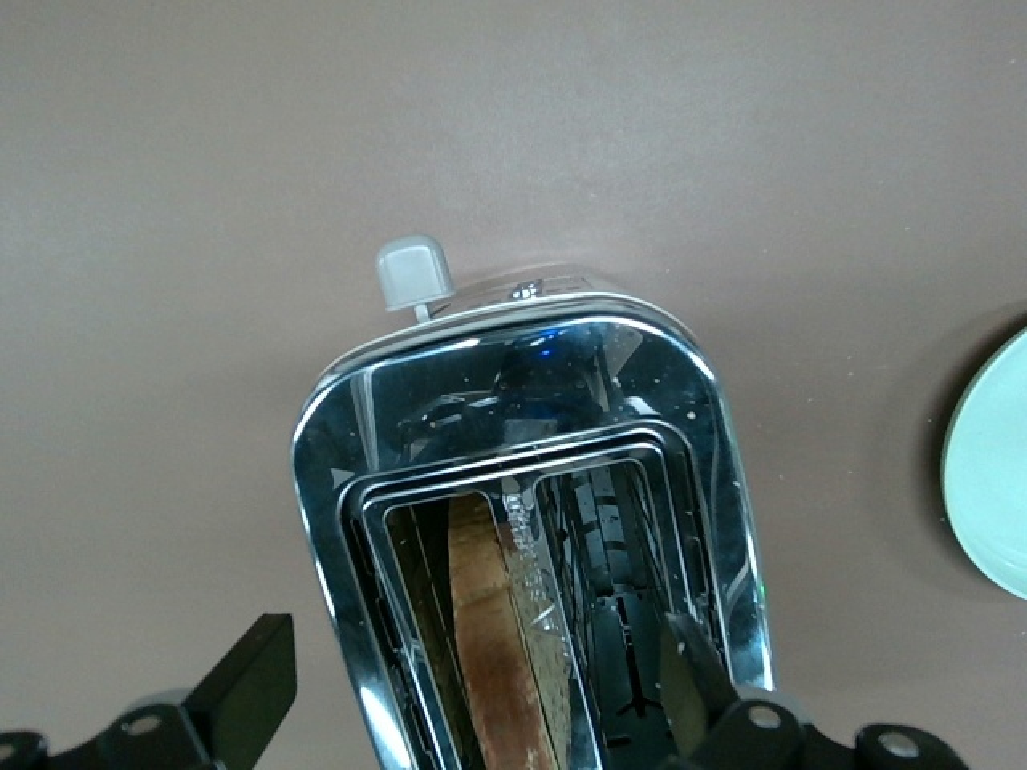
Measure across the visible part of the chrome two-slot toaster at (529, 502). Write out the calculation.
Actual span ≈ 14.6 cm
Edge pixels: (308, 537), (740, 470)
Span in the image = sqrt((740 - 308)^2 + (537 - 470)^2) = 437 px
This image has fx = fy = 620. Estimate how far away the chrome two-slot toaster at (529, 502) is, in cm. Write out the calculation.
Depth = focal length * actual span / span in the image = 620 * 14.6 / 437 = 20.7 cm
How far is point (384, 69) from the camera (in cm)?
34.7
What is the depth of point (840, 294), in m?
0.36
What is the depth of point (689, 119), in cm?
34.6
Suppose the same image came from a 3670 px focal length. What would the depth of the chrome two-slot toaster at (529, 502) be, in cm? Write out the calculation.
Depth = focal length * actual span / span in the image = 3670 * 14.6 / 437 = 122.6 cm
